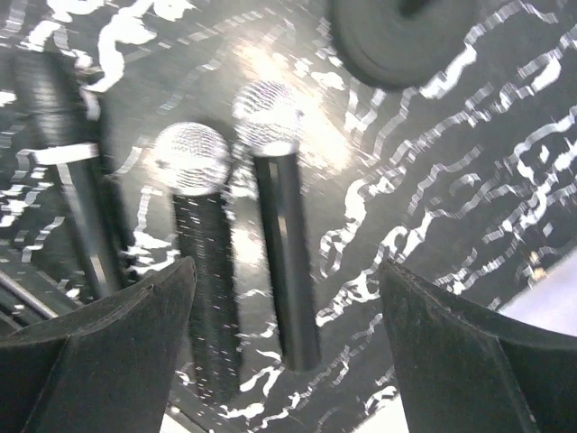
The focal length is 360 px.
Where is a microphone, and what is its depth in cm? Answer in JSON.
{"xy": [267, 113], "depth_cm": 23.3}
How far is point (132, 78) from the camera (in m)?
0.267
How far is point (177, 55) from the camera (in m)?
0.265
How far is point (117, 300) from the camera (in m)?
0.097
